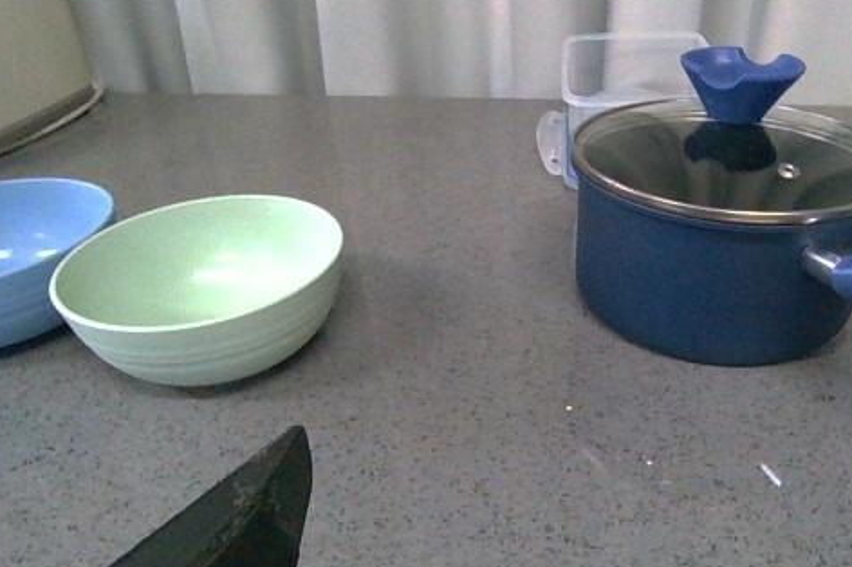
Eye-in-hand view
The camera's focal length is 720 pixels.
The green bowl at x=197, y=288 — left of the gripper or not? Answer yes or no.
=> Yes.
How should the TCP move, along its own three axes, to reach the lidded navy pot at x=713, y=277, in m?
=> 0.076 m to the right, then 0.097 m down, then 0.220 m forward.
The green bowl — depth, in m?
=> 0.407 m.
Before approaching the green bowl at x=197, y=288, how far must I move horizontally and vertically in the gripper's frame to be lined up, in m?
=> 0.200 m to the left, then 0.136 m down.
